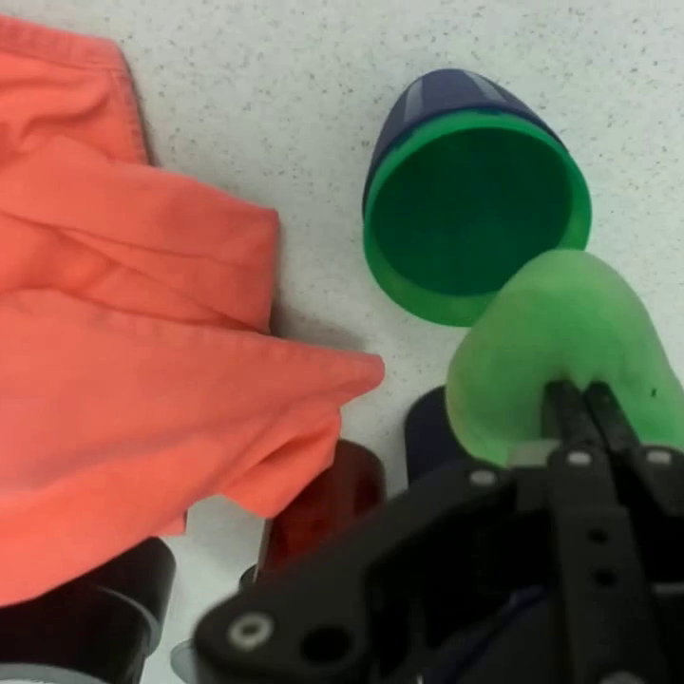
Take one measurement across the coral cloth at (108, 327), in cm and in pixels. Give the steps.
Real size ≈ 22.4 cm
Opposite edges: (108, 41), (108, 560)
Apparent size = 560 - 41 = 519 px
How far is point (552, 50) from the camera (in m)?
0.294
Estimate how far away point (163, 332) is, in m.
0.278
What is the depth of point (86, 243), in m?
0.265
